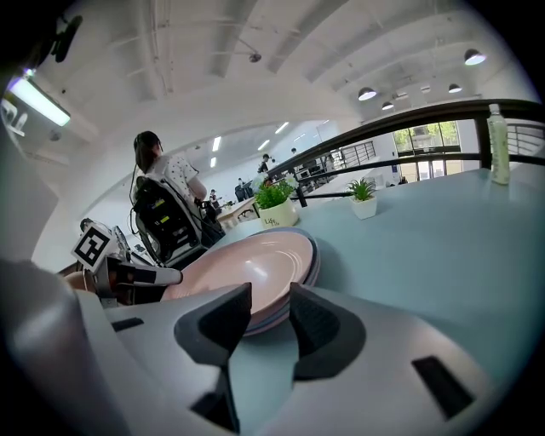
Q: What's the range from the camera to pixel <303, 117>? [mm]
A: about 2977 millimetres
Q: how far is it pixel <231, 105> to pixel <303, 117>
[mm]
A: about 2023 millimetres
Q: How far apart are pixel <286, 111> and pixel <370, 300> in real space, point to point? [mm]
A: about 3857 millimetres
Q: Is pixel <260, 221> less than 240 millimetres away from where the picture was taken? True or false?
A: false
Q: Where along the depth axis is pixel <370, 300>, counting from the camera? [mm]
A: about 114 millimetres
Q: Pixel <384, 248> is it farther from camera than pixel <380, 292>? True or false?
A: true
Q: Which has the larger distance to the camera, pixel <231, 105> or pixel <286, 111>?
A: pixel <286, 111>
